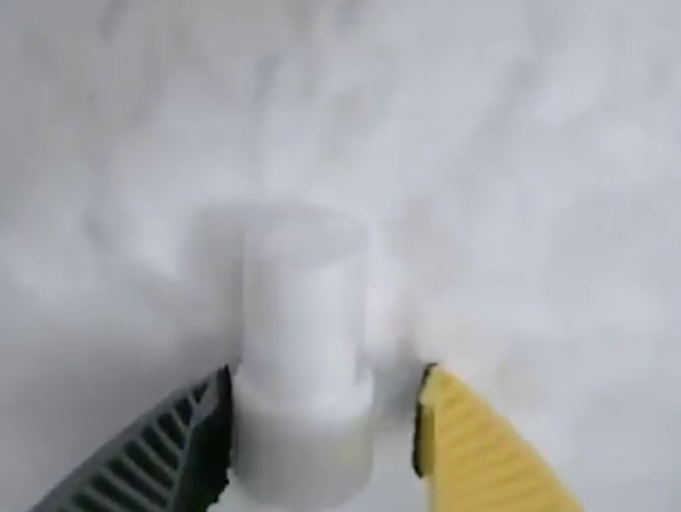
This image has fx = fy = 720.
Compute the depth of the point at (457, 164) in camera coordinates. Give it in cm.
about 10.9cm

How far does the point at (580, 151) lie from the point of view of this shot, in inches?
about 4.3in

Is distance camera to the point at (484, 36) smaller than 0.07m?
no

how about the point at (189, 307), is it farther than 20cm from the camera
no

